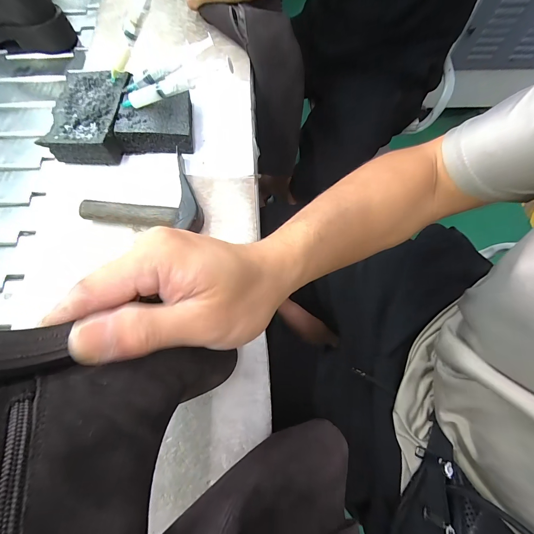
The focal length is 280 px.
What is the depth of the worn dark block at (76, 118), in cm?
35.8
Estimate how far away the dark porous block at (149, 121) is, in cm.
35.5
